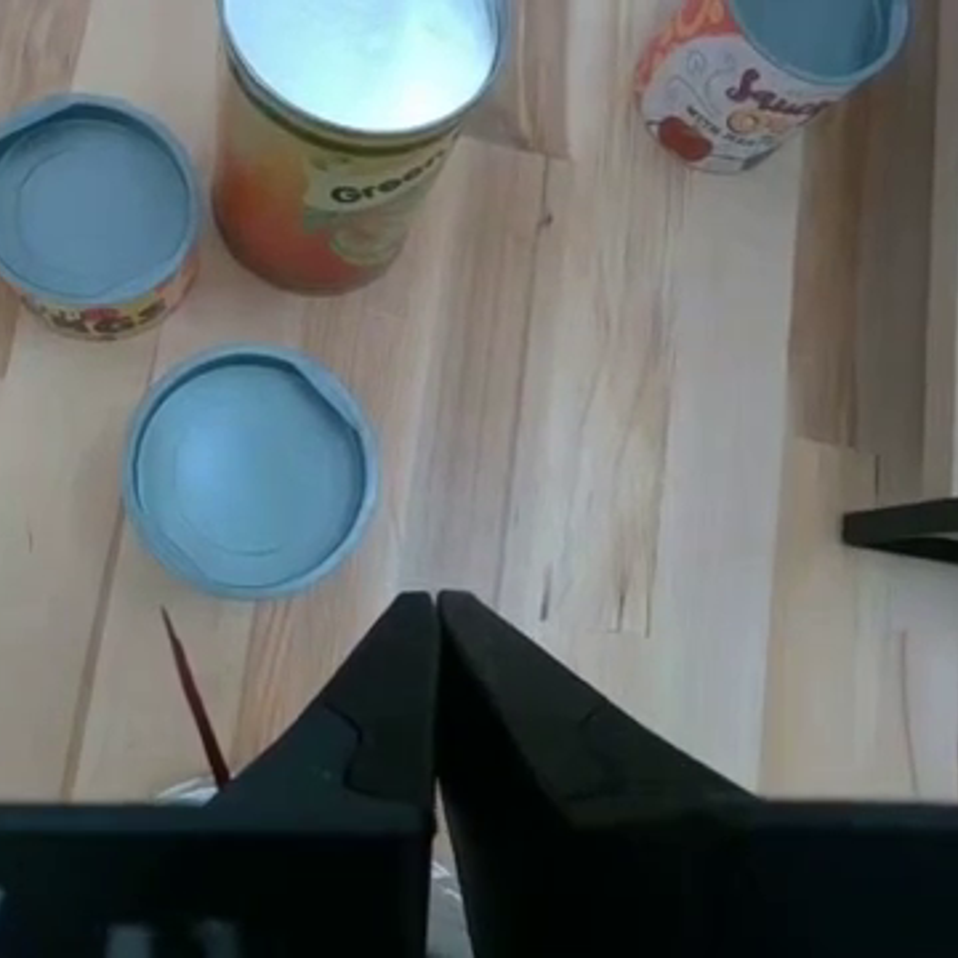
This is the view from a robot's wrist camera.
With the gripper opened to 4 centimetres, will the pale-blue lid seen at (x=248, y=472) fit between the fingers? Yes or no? No.
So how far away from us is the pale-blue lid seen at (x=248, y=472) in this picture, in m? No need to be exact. 0.23 metres.
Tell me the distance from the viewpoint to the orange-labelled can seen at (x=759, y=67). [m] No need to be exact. 0.27 metres.
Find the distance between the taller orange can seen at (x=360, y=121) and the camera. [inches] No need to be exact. 8 inches.
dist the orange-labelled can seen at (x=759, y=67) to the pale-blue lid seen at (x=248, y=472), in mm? 203 millimetres.
